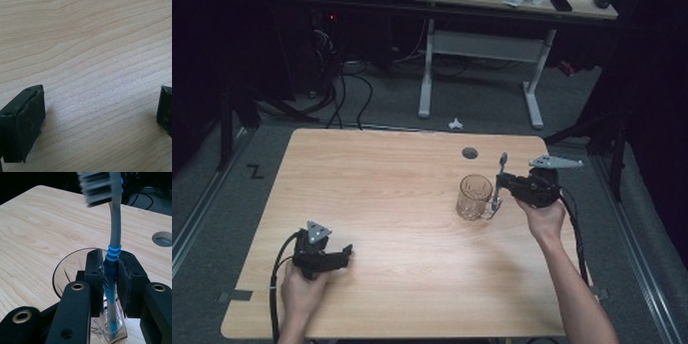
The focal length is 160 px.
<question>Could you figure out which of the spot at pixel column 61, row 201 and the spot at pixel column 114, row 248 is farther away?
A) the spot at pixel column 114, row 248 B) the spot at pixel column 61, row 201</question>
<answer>B</answer>
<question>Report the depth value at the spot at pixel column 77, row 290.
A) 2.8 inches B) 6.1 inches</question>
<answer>A</answer>
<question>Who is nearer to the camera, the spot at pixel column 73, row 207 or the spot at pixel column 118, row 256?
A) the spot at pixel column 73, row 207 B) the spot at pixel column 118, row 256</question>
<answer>B</answer>
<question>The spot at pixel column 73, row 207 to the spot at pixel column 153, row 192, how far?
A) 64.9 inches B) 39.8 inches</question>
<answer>A</answer>
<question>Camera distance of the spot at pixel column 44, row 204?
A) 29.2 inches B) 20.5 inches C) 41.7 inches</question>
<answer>B</answer>
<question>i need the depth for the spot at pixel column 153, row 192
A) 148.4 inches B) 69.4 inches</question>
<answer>B</answer>
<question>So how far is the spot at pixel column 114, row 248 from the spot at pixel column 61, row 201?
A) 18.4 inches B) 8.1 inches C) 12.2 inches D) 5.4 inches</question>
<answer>A</answer>
